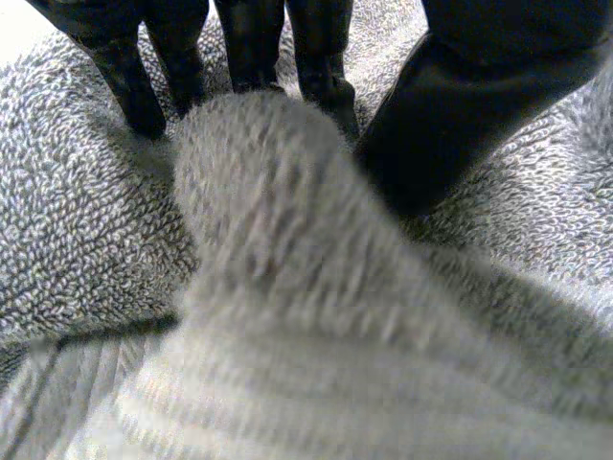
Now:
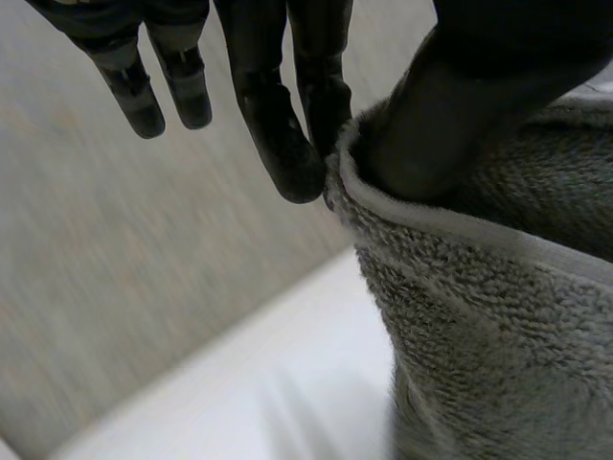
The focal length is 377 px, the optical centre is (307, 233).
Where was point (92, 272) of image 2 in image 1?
out of view
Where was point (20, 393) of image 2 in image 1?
out of view
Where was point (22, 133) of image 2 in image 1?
out of view
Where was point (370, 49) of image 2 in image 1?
out of view
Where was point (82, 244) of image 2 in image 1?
out of view
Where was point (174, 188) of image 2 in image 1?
out of view
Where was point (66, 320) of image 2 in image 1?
out of view
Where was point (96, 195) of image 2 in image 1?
out of view
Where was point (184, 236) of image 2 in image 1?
out of view
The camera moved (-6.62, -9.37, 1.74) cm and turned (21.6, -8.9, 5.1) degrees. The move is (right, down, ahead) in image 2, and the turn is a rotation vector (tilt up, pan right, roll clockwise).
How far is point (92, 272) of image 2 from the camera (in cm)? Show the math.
In image 1: out of view, so can't triangulate
Depth ≈ 56.2 cm
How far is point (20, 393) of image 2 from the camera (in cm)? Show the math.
In image 1: out of view, so can't triangulate
Depth ≈ 54.6 cm
